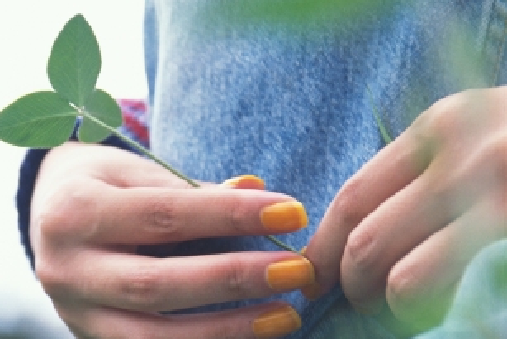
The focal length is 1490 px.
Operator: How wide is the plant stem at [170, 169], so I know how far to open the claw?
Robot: 0.002m.
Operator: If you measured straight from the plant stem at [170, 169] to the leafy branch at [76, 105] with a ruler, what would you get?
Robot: 0.046m.
